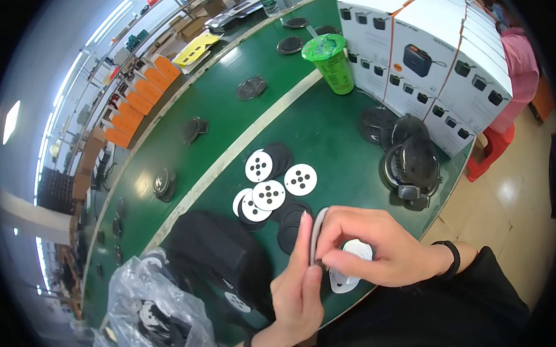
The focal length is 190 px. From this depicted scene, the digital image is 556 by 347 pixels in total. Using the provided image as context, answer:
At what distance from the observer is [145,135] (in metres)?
0.623

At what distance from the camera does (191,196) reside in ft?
1.443

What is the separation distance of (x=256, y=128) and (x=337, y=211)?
33.2cm

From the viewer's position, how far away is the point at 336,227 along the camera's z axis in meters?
0.139

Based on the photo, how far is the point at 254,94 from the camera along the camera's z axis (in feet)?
1.553

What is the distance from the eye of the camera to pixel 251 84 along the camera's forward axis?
492 millimetres

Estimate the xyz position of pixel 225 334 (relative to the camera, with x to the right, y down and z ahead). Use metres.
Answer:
(-0.128, 0.385, 0.310)

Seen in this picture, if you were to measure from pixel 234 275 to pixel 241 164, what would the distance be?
0.782 feet

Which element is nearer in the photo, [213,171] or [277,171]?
[277,171]

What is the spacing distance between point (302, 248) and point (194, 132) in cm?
46.8

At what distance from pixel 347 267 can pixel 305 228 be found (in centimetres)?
4.8

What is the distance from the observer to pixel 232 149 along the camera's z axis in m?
0.435

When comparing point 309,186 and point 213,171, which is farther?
point 213,171

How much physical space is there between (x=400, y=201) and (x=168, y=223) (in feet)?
1.826

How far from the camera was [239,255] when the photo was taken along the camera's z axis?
292mm

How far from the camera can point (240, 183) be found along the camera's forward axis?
40.2 cm

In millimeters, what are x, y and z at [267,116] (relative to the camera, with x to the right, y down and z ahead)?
(-25, -135, 430)

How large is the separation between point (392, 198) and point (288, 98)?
324 millimetres

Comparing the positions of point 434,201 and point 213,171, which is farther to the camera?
point 213,171

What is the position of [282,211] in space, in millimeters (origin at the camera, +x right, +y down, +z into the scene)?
(8, 70, 347)

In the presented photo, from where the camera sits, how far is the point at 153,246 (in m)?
0.444
